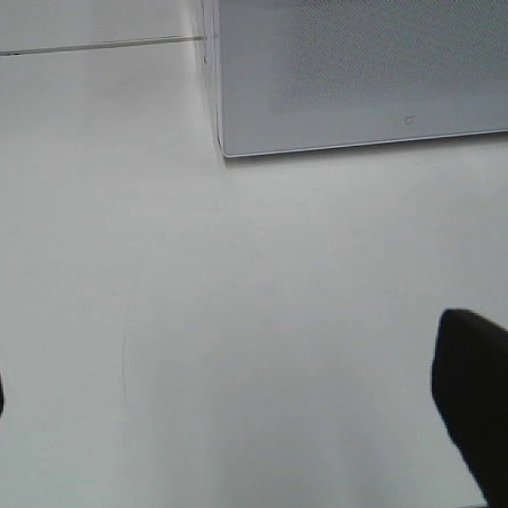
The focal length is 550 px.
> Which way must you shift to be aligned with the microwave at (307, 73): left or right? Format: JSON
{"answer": "right"}
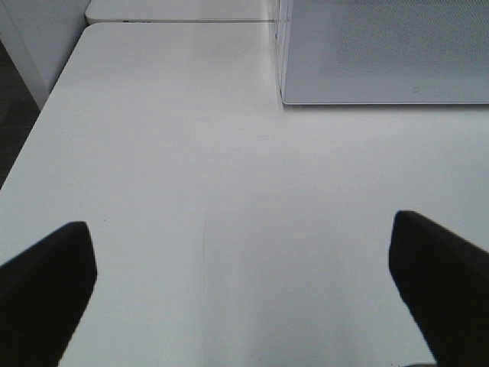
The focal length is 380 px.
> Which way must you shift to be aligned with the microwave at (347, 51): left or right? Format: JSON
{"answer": "right"}
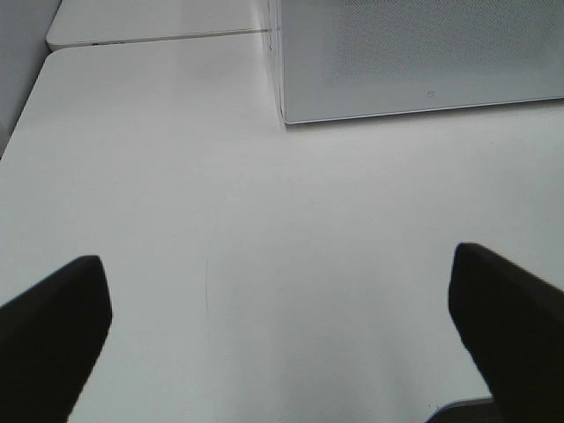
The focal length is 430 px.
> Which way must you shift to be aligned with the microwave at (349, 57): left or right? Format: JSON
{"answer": "right"}
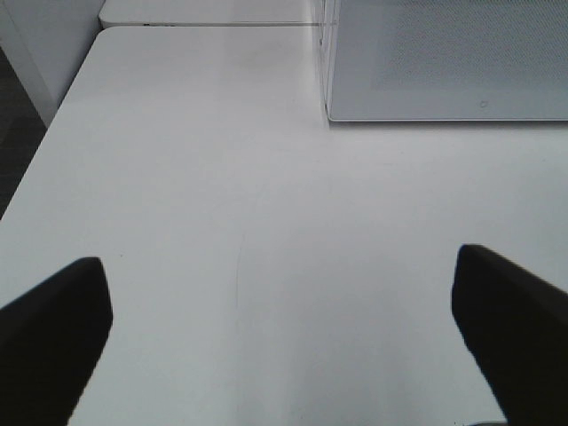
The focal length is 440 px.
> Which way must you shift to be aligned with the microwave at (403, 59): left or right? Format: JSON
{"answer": "right"}
